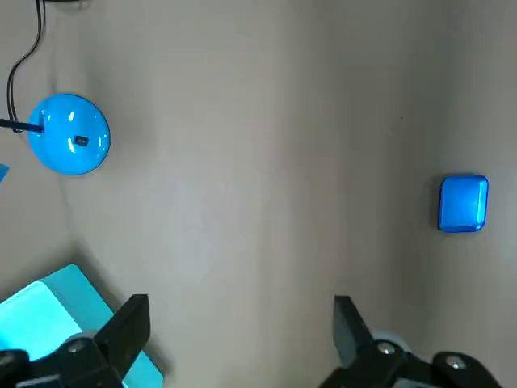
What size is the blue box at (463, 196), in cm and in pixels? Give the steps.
True size ~ 10.3 cm
Opposite edges: (461, 231), (465, 175)
Size in the image = sqrt((465 - 461)**2 + (231 - 175)**2) = 56 px
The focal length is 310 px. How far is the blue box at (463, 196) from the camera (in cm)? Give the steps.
Depth = focal length * true size / size in the image = 310 * 10.3 / 56 = 57.0 cm
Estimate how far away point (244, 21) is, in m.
0.531
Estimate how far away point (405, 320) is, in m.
0.633
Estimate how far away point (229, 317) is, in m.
0.627
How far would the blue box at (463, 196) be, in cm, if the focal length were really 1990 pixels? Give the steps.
Depth = focal length * true size / size in the image = 1990 * 10.3 / 56 = 366.0 cm
